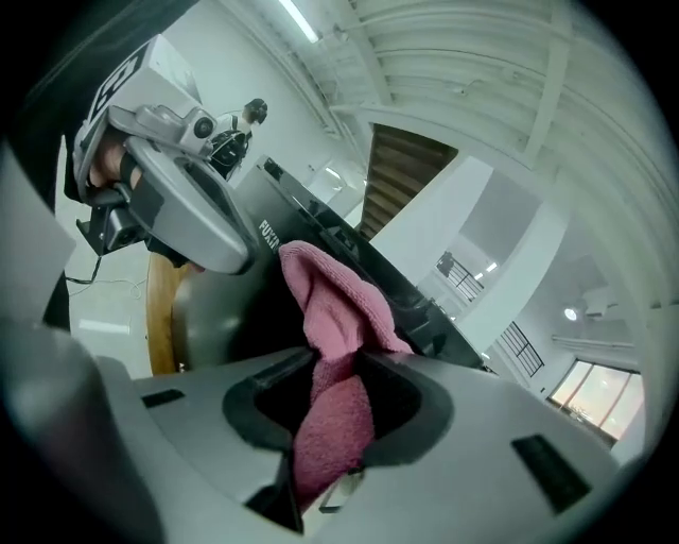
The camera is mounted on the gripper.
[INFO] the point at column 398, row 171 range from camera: 2211 millimeters
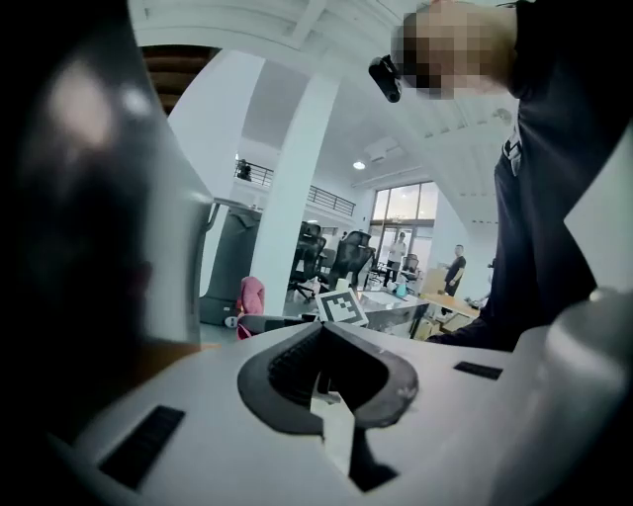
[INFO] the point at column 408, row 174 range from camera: 5360 millimeters
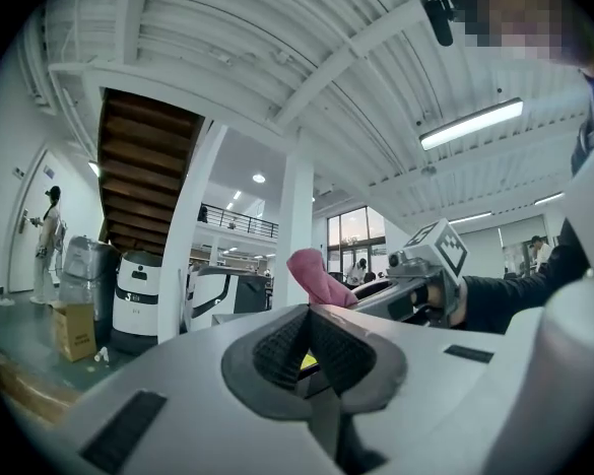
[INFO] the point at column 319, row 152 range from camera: 1711 millimeters
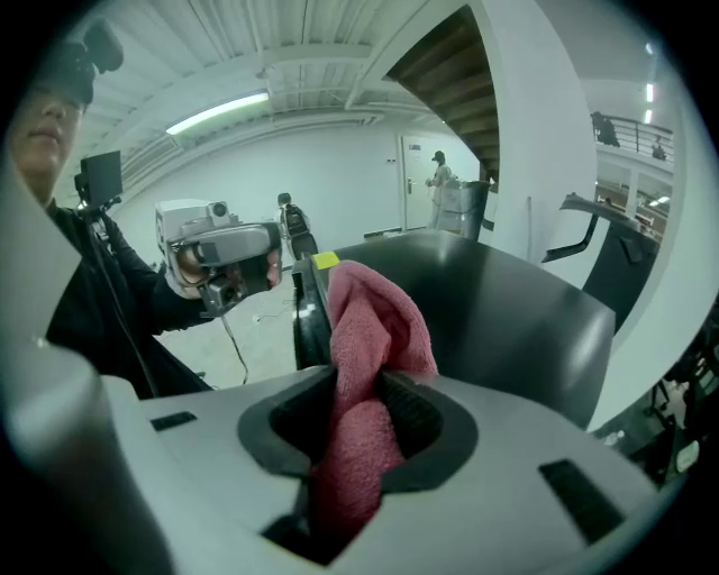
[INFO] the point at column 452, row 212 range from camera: 2113 millimeters
